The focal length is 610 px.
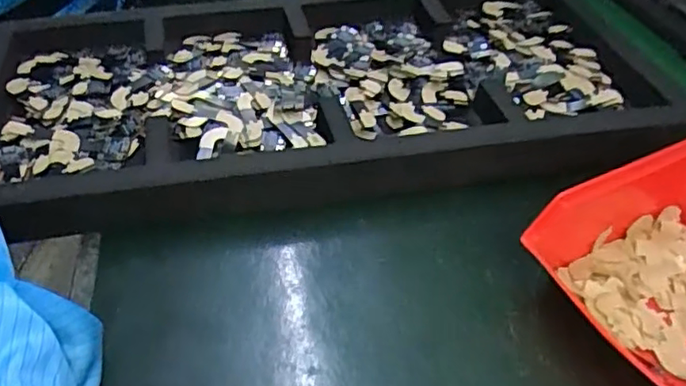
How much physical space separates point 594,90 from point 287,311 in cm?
27.3

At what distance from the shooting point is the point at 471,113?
0.444 m

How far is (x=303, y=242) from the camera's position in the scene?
1.224ft

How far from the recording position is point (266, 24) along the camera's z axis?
1.632 feet

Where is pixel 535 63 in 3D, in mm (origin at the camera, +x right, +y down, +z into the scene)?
(142, -96, 469)

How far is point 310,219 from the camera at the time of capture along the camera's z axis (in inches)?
14.82

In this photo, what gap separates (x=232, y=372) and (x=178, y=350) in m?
0.030

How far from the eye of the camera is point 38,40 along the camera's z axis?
470mm

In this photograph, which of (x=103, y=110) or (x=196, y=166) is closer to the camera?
(x=196, y=166)

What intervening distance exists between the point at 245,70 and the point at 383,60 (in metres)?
0.108

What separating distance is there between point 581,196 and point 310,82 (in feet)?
0.714

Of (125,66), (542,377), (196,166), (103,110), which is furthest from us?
(125,66)

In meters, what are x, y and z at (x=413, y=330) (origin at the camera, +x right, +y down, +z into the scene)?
(0.036, 0.073, 0.327)

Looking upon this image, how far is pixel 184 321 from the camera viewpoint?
1.052 feet

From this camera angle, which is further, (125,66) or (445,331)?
(125,66)

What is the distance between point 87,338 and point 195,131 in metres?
0.178

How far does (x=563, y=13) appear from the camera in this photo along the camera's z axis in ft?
1.648

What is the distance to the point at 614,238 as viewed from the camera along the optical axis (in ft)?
1.206

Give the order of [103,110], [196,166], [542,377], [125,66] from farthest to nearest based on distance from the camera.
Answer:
[125,66], [103,110], [196,166], [542,377]

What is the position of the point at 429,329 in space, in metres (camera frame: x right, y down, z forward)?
(0.045, 0.072, 0.329)

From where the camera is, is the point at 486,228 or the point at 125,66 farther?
the point at 125,66

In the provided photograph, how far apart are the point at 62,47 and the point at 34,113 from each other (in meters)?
0.098

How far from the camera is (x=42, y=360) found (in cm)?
22.3
